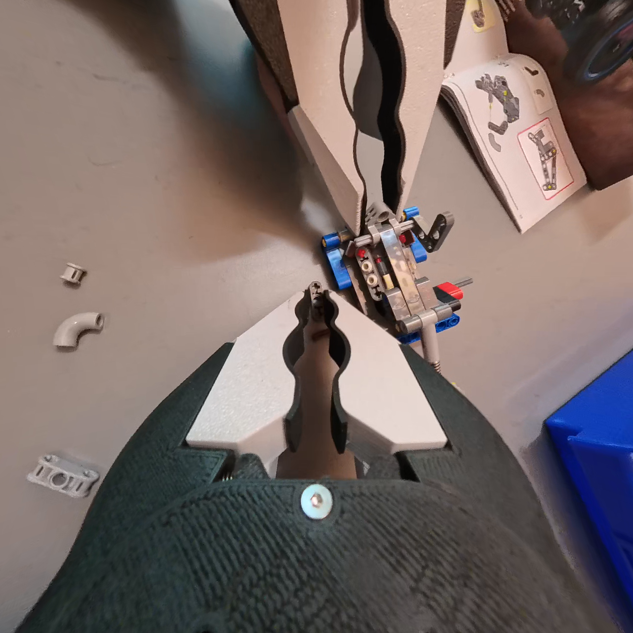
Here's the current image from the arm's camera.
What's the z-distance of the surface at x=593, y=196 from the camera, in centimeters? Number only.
23.9

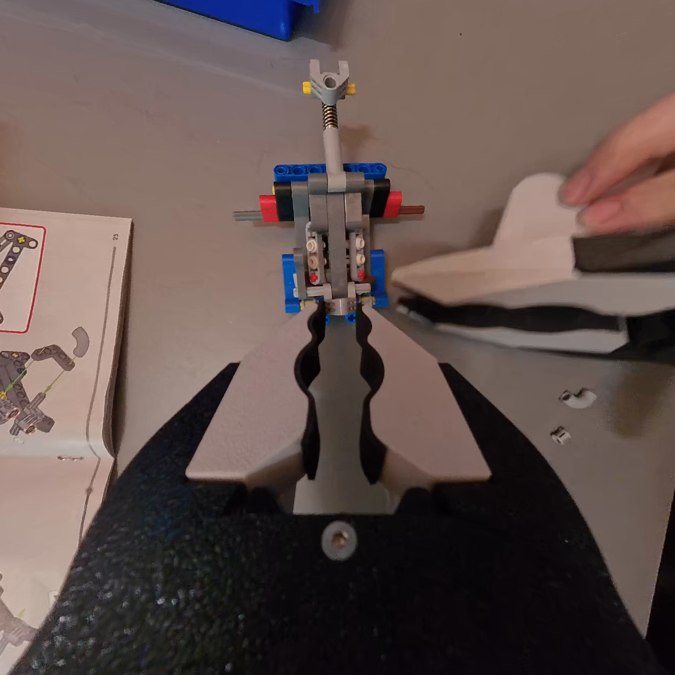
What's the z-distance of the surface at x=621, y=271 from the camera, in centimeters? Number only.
8.6

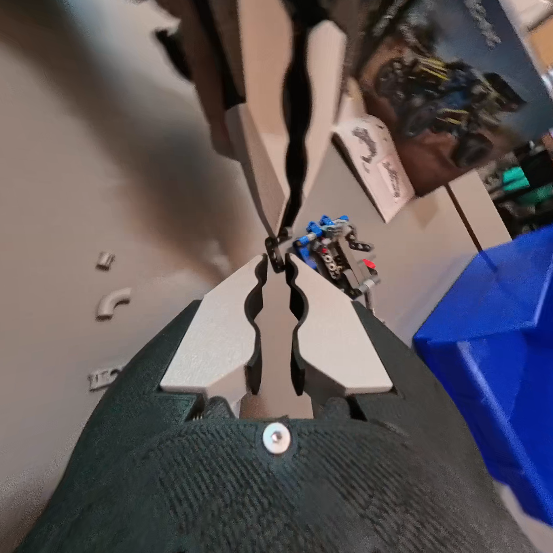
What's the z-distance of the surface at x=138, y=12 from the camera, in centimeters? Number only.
19.4

